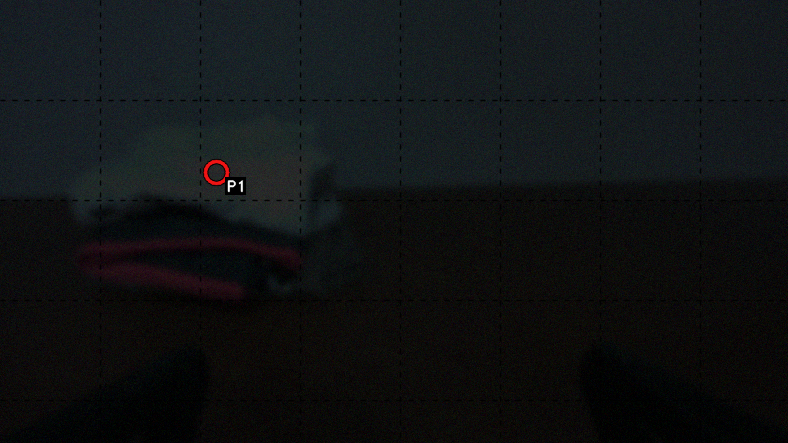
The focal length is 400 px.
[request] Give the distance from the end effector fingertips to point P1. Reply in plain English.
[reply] The Euclidean distance from the gripper fingertips to point P1 is 307 mm.
